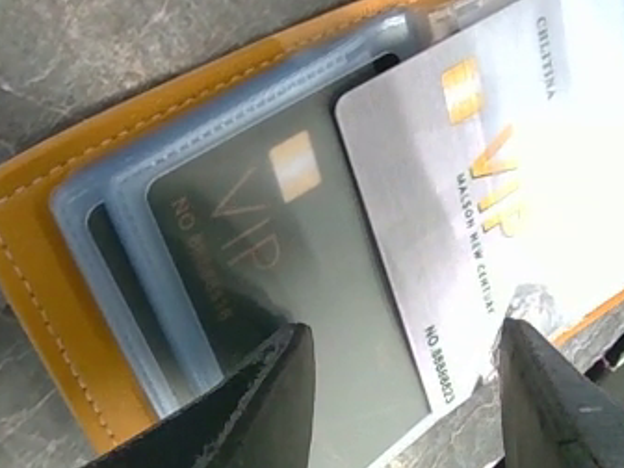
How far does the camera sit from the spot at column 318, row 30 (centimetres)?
In camera coordinates, the spot at column 318, row 30 has a depth of 14.5 cm.
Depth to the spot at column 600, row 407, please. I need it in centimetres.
The spot at column 600, row 407 appears at a camera distance of 9.7 cm.
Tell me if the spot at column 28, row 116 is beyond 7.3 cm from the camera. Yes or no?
yes
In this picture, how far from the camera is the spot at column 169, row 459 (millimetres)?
The camera is separated from the spot at column 169, row 459 by 87 mm.
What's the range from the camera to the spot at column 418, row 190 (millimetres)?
The spot at column 418, row 190 lies at roughly 155 mm from the camera.
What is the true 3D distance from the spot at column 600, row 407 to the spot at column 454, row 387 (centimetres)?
Going straight from the spot at column 600, row 407 to the spot at column 454, row 387 covers 9.0 cm.
